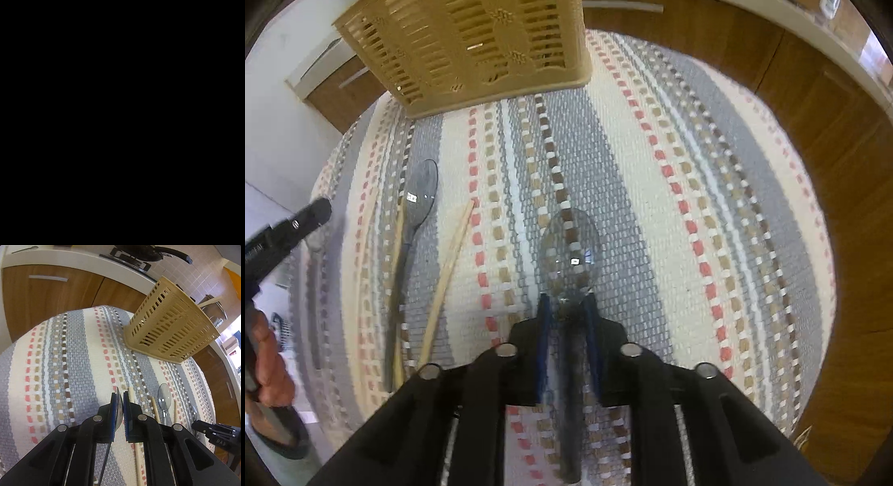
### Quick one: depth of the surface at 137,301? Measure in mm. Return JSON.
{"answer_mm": 338}

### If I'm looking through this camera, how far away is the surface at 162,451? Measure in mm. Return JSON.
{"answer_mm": 46}

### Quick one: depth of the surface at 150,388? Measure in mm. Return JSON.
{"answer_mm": 196}

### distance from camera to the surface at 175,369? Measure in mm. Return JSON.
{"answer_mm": 264}

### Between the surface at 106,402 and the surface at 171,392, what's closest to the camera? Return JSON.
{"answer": "surface at 106,402"}

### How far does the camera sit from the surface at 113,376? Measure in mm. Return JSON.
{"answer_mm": 174}

